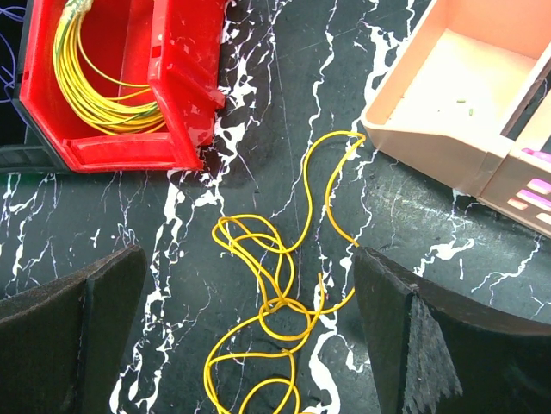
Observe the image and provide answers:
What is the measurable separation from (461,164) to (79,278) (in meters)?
0.152

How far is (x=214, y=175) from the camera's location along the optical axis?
0.277 m

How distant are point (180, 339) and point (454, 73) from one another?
251 millimetres

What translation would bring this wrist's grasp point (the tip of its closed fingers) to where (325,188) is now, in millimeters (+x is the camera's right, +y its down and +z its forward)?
(44, -31, 94)

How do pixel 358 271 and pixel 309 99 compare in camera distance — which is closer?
pixel 358 271

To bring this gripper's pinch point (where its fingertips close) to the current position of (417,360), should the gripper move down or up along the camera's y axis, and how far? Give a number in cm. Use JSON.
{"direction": "down", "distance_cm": 1.8}

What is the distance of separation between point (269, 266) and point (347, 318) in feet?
0.195

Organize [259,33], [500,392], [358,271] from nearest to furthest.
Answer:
[500,392] → [358,271] → [259,33]

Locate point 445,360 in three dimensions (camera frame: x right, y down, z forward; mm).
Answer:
(34, 31, 76)

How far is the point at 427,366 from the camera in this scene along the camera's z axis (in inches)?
3.31

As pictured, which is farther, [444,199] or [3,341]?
[444,199]

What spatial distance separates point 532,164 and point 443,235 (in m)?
0.093

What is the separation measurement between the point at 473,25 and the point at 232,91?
16.0 cm

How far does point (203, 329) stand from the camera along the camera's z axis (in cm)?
26.2

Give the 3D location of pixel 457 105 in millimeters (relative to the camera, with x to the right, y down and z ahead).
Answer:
(105, -58, 217)

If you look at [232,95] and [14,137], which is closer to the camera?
[232,95]

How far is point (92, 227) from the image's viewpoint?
12.50 inches

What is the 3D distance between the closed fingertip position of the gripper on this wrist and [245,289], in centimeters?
11.2

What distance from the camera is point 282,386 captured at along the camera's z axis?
23.4cm

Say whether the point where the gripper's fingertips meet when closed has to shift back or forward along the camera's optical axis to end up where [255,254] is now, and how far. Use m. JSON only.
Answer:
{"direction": "forward", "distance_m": 0.106}

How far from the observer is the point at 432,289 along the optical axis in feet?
0.322

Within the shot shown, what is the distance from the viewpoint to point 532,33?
0.616 ft

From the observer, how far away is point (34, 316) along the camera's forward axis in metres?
0.077

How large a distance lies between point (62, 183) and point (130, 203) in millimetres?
89

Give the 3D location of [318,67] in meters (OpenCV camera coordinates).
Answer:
(0.029, -0.095, 0.258)

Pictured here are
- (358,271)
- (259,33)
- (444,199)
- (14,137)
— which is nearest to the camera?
(358,271)

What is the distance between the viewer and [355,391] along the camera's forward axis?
21.8cm
